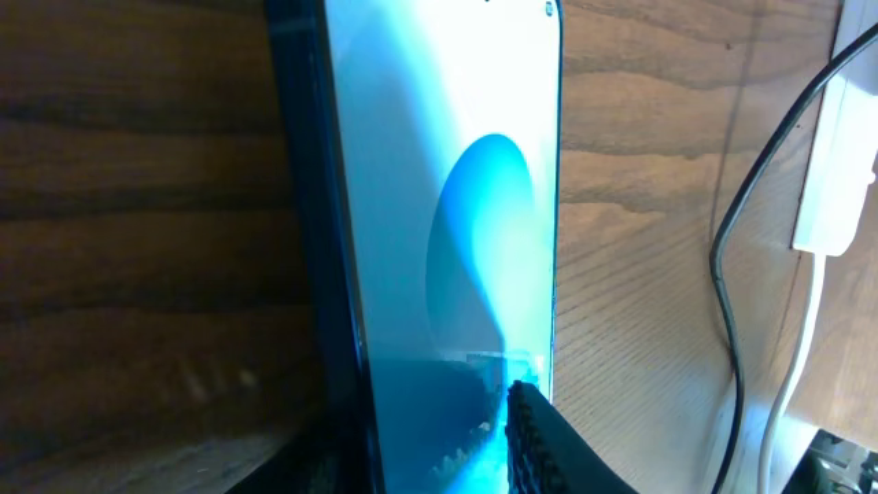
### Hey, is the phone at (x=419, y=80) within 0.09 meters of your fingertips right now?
yes

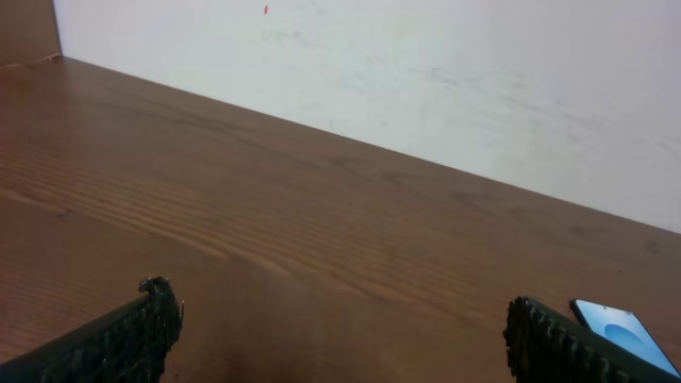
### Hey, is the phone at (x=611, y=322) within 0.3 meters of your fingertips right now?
no

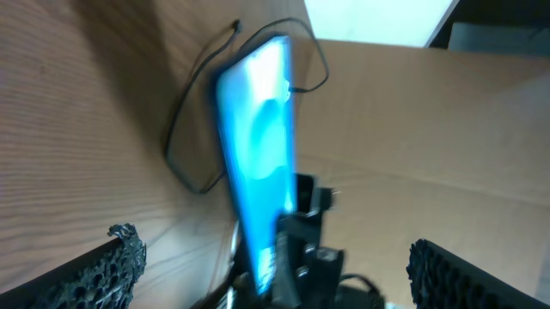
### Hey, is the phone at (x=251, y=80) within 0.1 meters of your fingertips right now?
yes

